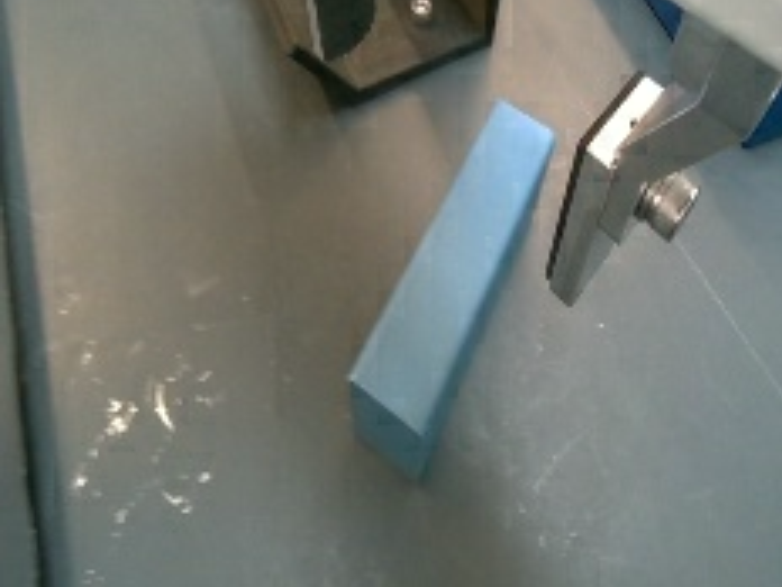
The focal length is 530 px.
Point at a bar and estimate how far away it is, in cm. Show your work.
Pixel: (456, 288)
Opposite edges: (408, 269), (489, 302)
Apparent size = √((489 − 408)² + (302 − 269)²) = 87 px
Physical size ≈ 2.7 cm
Distance from the camera = focal length × physical size ÷ apparent size = 530 × 2.7 ÷ 87 = 16.4 cm
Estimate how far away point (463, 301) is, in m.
0.164
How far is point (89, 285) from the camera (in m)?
0.204
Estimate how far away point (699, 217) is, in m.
0.233
